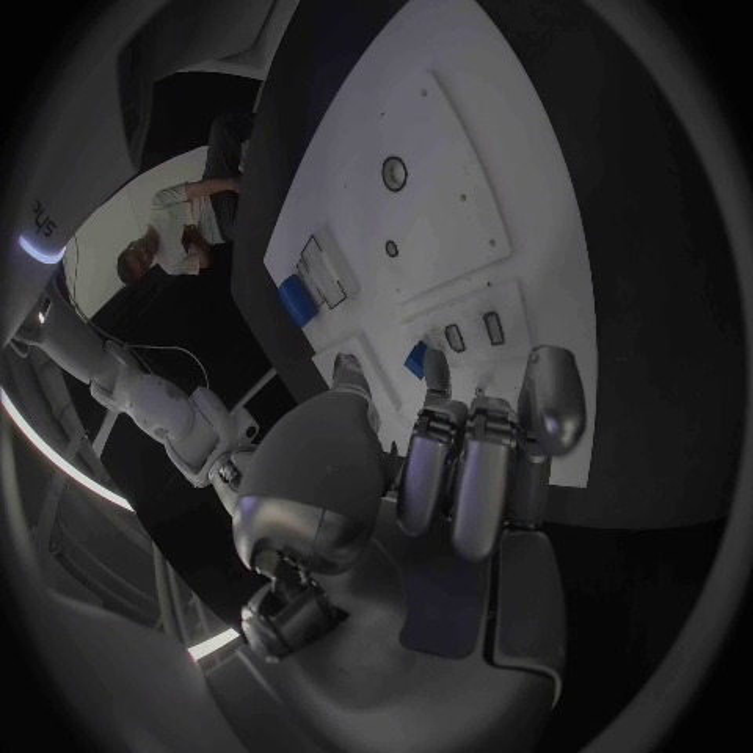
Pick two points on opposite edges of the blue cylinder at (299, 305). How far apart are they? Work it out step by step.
True size ≈ 5.3 cm
Edge pixels: (285, 281), (308, 320)
Size in the image = sqrt((308 - 285)^2 + (320 - 281)^2) = 45 px
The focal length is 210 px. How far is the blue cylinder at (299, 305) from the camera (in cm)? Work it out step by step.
Distance from the camera = focal length * true size / size in the image = 210 * 5.3 / 45 = 24.7 cm
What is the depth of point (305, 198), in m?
0.191
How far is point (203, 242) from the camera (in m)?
0.883
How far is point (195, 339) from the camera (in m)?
0.982
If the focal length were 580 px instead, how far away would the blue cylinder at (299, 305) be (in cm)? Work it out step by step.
Distance from the camera = focal length * true size / size in the image = 580 * 5.3 / 45 = 68.3 cm
